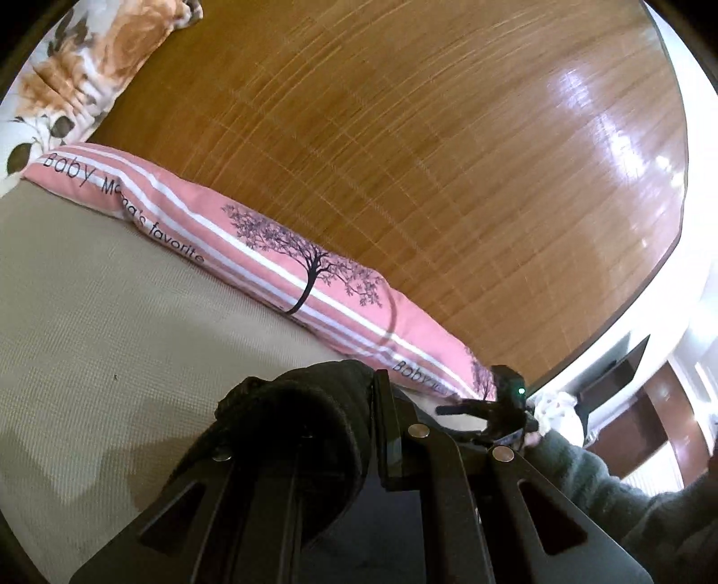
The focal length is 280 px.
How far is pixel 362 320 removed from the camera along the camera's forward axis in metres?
0.380

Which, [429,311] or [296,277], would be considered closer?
[296,277]

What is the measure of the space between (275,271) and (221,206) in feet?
0.353

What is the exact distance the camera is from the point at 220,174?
38.2cm

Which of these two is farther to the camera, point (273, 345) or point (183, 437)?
point (273, 345)

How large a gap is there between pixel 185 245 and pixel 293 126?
24.7 centimetres

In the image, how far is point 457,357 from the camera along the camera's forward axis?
1.820 feet

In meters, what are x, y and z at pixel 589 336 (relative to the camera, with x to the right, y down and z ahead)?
(0.920, 0.134, 0.821)

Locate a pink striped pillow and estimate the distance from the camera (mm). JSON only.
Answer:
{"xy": [278, 265], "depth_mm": 309}

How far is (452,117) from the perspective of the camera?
36.3cm

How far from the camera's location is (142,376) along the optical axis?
17.1cm

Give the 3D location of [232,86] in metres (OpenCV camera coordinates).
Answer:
(-0.193, -0.326, 0.285)

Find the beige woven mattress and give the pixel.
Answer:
(112, 324)

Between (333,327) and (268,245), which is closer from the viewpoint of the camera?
(268,245)

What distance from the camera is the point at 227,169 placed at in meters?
0.379

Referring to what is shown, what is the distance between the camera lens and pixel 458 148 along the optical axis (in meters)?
0.401

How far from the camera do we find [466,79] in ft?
1.032

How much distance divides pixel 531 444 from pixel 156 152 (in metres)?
0.819

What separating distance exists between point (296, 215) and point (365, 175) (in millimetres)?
137
